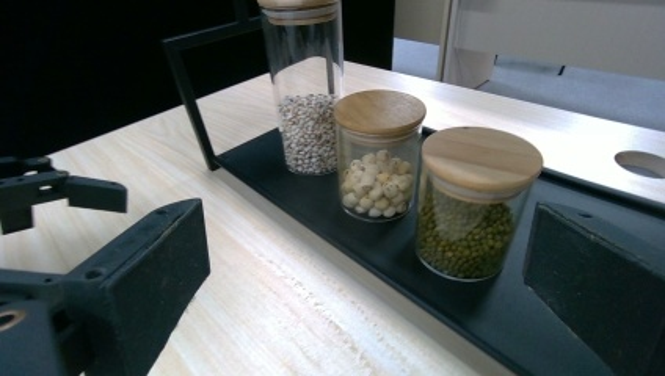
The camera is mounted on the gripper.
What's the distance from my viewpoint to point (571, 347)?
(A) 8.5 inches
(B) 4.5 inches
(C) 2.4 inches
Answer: A
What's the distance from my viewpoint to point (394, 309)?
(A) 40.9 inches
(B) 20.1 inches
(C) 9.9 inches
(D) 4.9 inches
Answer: C
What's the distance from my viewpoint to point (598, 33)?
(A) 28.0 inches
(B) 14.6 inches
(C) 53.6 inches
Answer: C
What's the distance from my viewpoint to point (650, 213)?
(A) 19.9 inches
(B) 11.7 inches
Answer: B
